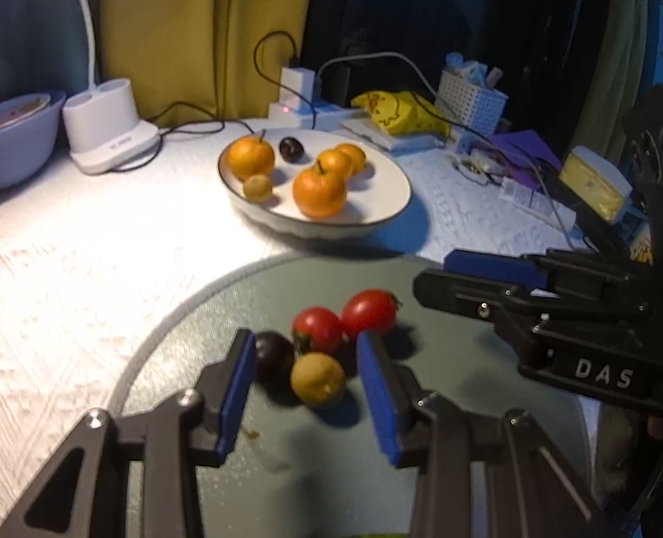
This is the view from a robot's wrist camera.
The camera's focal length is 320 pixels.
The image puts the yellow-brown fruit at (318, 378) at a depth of 14 centimeters.
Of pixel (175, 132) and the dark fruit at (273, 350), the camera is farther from pixel (175, 132).
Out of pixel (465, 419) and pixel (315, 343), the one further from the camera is pixel (315, 343).
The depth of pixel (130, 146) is 27 centimeters.
